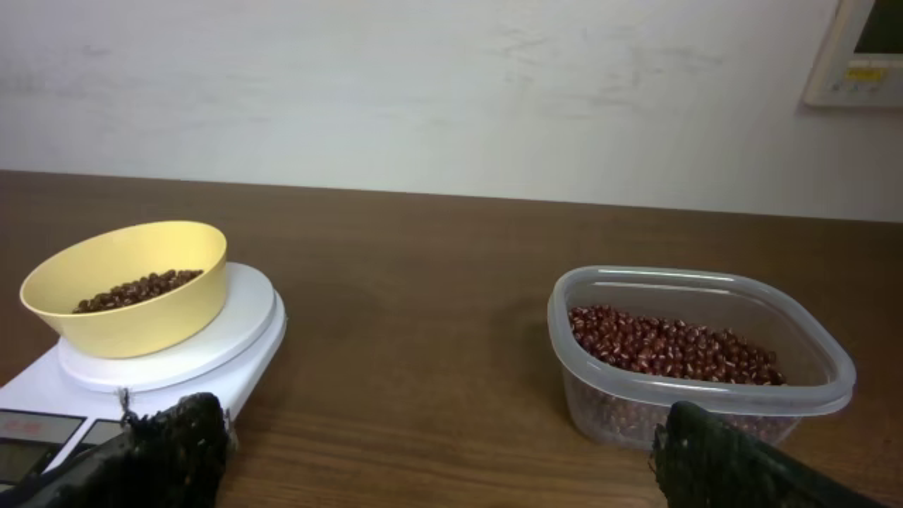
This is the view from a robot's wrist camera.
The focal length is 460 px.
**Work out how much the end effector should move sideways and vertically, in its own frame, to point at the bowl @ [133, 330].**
left: 191 mm, down: 85 mm

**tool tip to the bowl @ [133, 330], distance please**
261 mm

